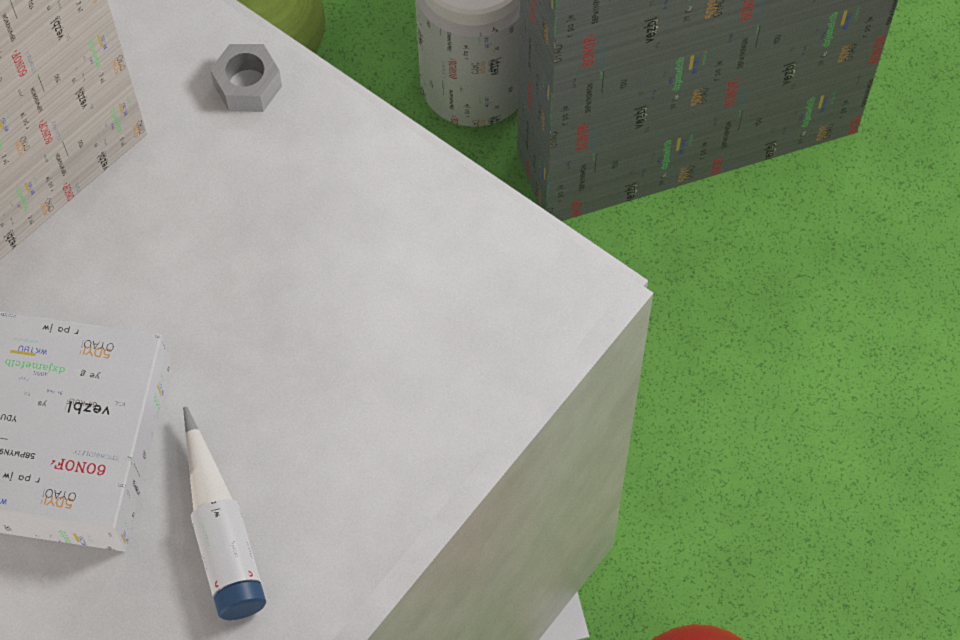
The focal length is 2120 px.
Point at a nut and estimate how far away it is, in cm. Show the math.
Position in the image: (241, 62)
Edge pixels: (212, 78), (280, 78)
Apparent size = 280 - 212 = 68 px
True size: about 2.9 cm
Distance = focal length * true size / apparent size = 2120 * 2.9 / 68 = 90.4 cm
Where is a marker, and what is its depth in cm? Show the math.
Position in the image: (221, 534)
Edge pixels: (186, 406), (244, 617)
Apparent size = sqrt((244 - 186)^2 + (617 - 406)^2) = 219 px
True size: about 9.0 cm
Distance = focal length * true size / apparent size = 2120 * 9.0 / 219 = 87.1 cm
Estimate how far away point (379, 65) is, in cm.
129.2
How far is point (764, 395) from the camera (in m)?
1.20
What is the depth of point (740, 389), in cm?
120.0
